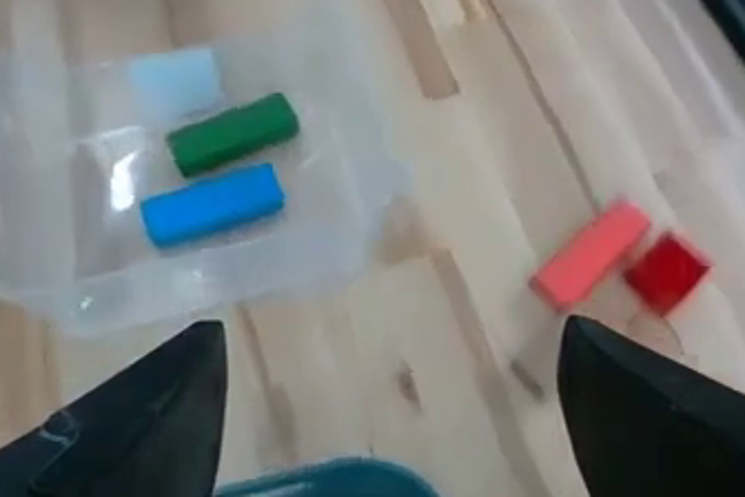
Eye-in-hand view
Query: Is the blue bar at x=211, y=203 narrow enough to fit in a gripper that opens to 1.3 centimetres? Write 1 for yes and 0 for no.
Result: 0
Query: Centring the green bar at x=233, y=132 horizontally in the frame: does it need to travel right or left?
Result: Right.
